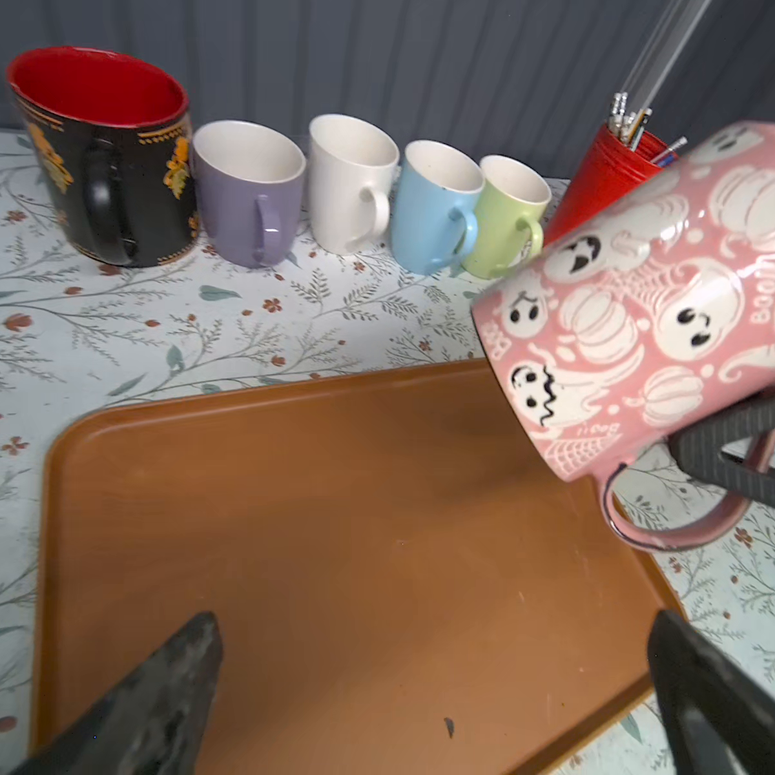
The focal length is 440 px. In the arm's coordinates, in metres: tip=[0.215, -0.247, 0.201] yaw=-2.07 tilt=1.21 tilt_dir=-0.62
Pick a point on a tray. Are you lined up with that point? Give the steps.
Tray: pixel (422, 585)
Spot straight below the gripper: (322, 733)
Offset right in the image ~ 0.053 m
Offset up in the image ~ 0.074 m
Image right, in the arm's axes = (cos(yaw), sin(yaw)) = (cos(-2.07), sin(-2.07)) = (-0.479, -0.878)
Image up, in the arm's axes = (-sin(yaw), cos(yaw)) = (0.878, -0.479)
Move = offset right * image right + offset up * image up = 0.053 * (-0.479, -0.878) + 0.074 * (0.878, -0.479) = (0.040, -0.082) m
Target = tip + move = (0.215, -0.247) + (0.040, -0.082) = (0.255, -0.329) m
Length of the move = sqrt(0.040**2 + (-0.082)**2) = 0.091 m
Lined up (within 0.02 m)? 0.091 >= 0.02, so no
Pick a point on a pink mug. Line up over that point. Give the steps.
Pink mug: pixel (715, 283)
Spot straight below the gripper: (322, 733)
Offset right in the image ~ 0.075 m
Offset up in the image ~ 0.085 m
Image right, in the arm's axes = (cos(yaw), sin(yaw)) = (cos(-2.07), sin(-2.07)) = (-0.479, -0.878)
Image up, in the arm's axes = (-sin(yaw), cos(yaw)) = (0.878, -0.479)
Move = offset right * image right + offset up * image up = 0.075 * (-0.479, -0.878) + 0.085 * (0.878, -0.479) = (0.039, -0.107) m
Target = tip + move = (0.215, -0.247) + (0.039, -0.107) = (0.254, -0.354) m
Length of the move = sqrt(0.039**2 + (-0.107)**2) = 0.114 m
Lined up before moving (within 0.02 m)? 0.114 >= 0.02, so no
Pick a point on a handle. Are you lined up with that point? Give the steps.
Handle: pixel (104, 184)
Spot straight below the gripper: (322, 733)
Offset right in the image ~ -0.188 m
Offset up in the image ~ 0.252 m
Image right, in the arm's axes = (cos(yaw), sin(yaw)) = (cos(-2.07), sin(-2.07)) = (-0.479, -0.878)
Image up, in the arm's axes = (-sin(yaw), cos(yaw)) = (0.878, -0.479)
Move = offset right * image right + offset up * image up = -0.188 * (-0.479, -0.878) + 0.252 * (0.878, -0.479) = (0.311, 0.044) m
Target = tip + move = (0.215, -0.247) + (0.311, 0.044) = (0.526, -0.203) m
Length of the move = sqrt(0.311**2 + 0.044**2) = 0.314 m
Lined up (within 0.02 m)? 0.314 >= 0.02, so no
